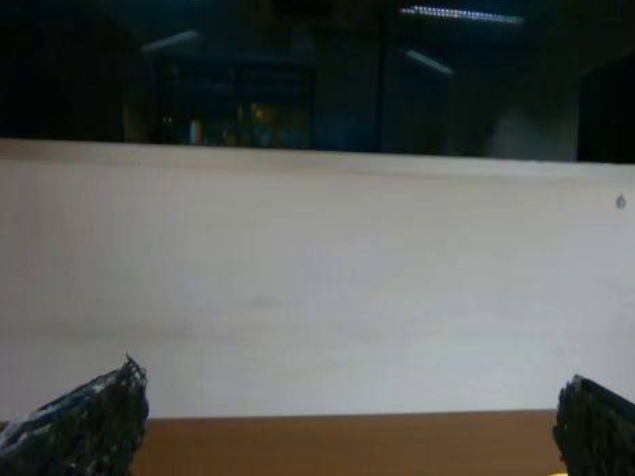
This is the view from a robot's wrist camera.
How much distance separates the camera from the spot at pixel column 331, row 405? Use a full sentence.
Answer:
The camera's distance to the spot at pixel column 331, row 405 comes out to 66.3 cm.
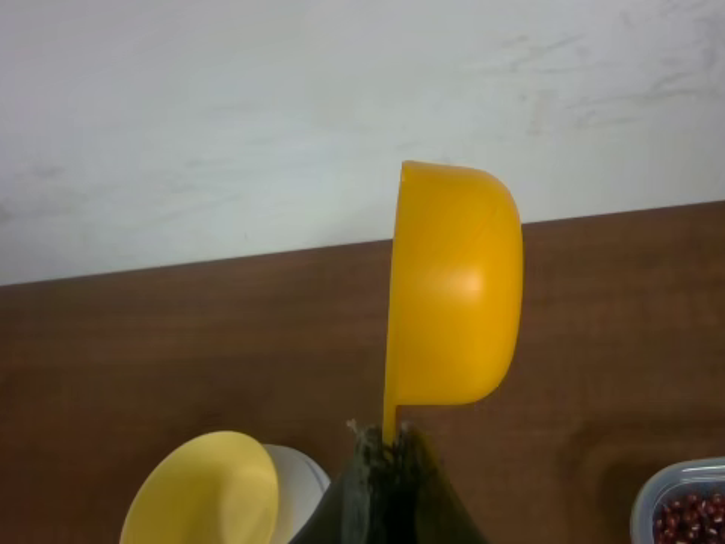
How much distance separates the camera from the spot at pixel column 177, row 209? Use a full sentence.
Answer:
The camera's distance to the spot at pixel column 177, row 209 comes out to 60.8 cm.
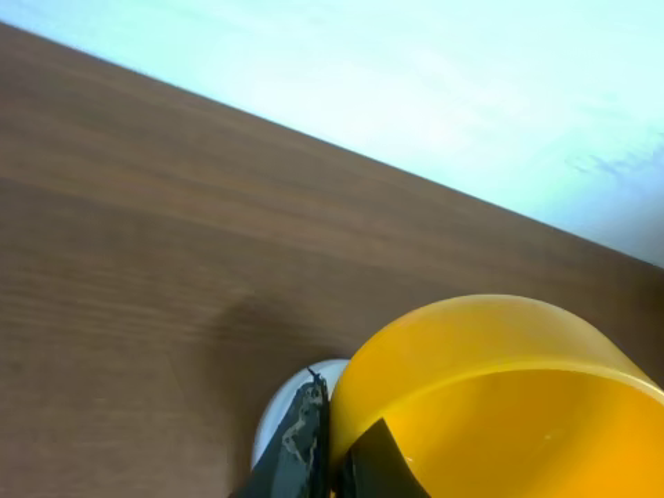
How much distance separates the camera from the spot at pixel column 602, row 321? Use a full sentence.
Answer:
The camera's distance to the spot at pixel column 602, row 321 comes out to 66.4 cm.
